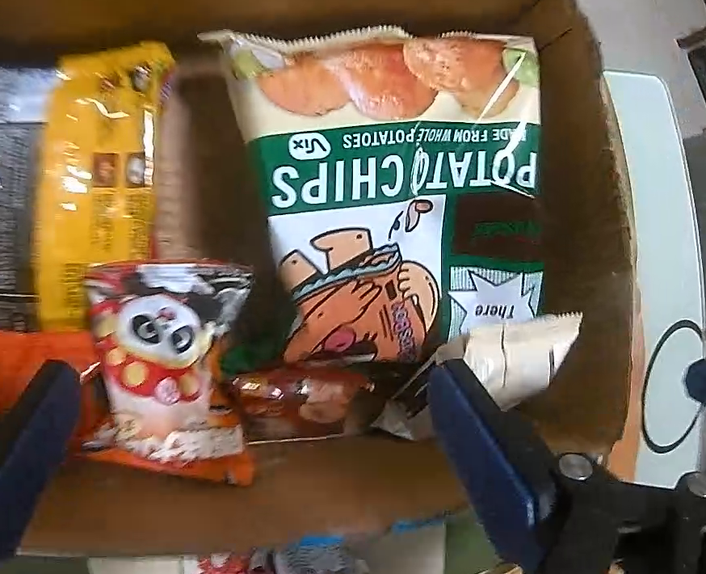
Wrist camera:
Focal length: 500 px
Prompt: what's the real distance the spot at x=91, y=78 to the spot at x=468, y=285
Answer in a sentence.
Response: The vector from the spot at x=91, y=78 to the spot at x=468, y=285 has a length of 216 mm.

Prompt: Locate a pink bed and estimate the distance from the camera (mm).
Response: I don't see any pink bed in this image.

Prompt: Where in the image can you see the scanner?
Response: This photo doesn't show any scanner.

Prompt: Estimate how far from the lens the potato chips bag at x=395, y=195 is. Answer in a sentence.
Response: The potato chips bag at x=395, y=195 lies at roughly 211 mm from the camera.

Prompt: Find a panda packet. Give the pixel, then the depth in mm.
Response: x=169, y=365, 206 mm

Prompt: how far between the spot at x=527, y=187 and the spot at x=491, y=372
Answer in a sentence.
Response: From the spot at x=527, y=187 to the spot at x=491, y=372 it is 87 mm.

Prompt: Is there a yellow packet in view?
Response: Yes.

